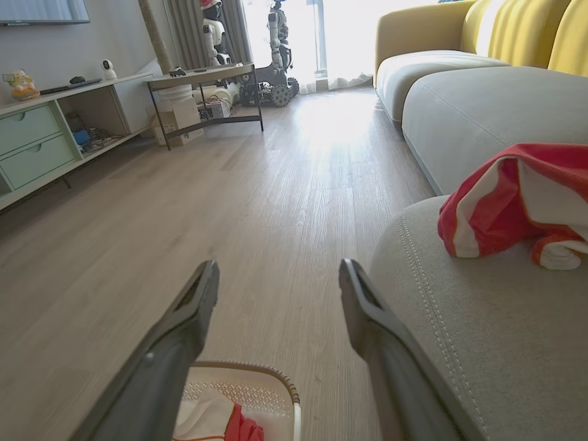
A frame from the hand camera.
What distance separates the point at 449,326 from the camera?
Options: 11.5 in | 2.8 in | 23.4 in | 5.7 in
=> 11.5 in
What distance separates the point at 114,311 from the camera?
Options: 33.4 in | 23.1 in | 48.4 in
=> 33.4 in
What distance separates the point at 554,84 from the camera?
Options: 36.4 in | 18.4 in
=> 36.4 in
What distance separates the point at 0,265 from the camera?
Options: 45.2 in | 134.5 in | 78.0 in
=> 45.2 in
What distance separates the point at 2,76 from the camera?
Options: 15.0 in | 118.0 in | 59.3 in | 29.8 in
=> 59.3 in
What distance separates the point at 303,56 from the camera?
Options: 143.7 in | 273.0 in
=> 143.7 in
